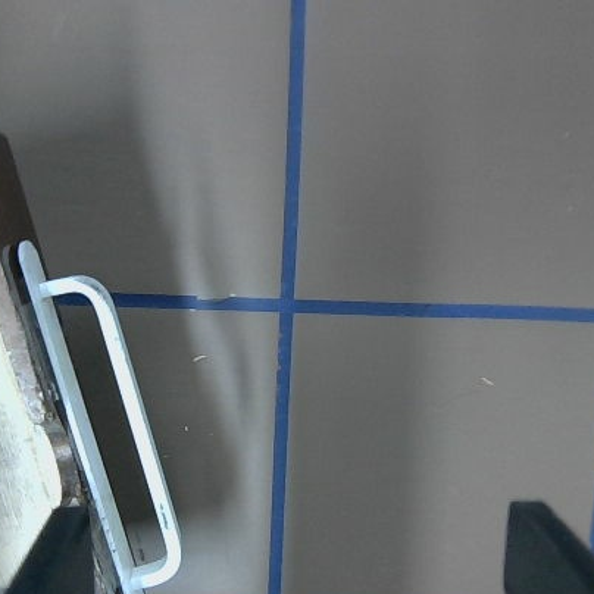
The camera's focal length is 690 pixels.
* **the white handle at <134, 577> side relative to gripper (left/right):** left
* **fingers to the white handle at <134, 577> forward along the gripper's pointing direction:** 7.4 in
* **Wrist image vertical direction from the tool axis for the white handle at <134, 577>:** down
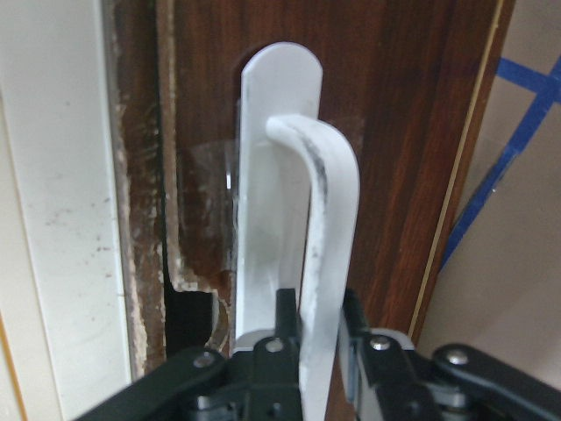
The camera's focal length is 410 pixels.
* **the white handle at <273, 98> side relative to gripper (left/right):** left
* **Wrist image vertical direction from the tool axis for the white handle at <273, 98>:** up
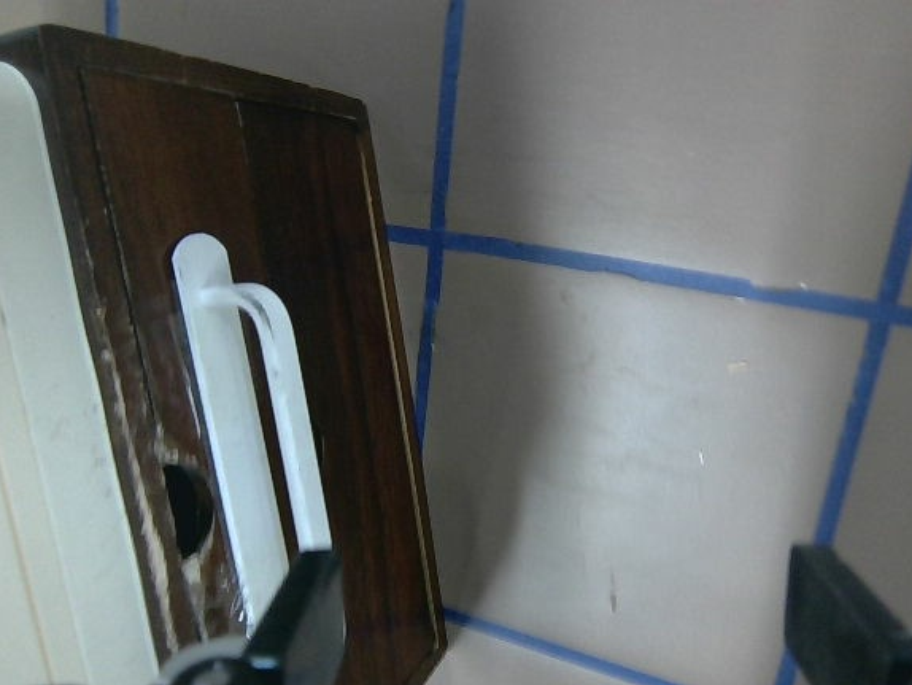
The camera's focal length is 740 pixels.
* **the white handle at <212, 297> side relative to gripper (left/right):** left
* **Wrist image vertical direction from the tool axis for the white handle at <212, 297>:** up
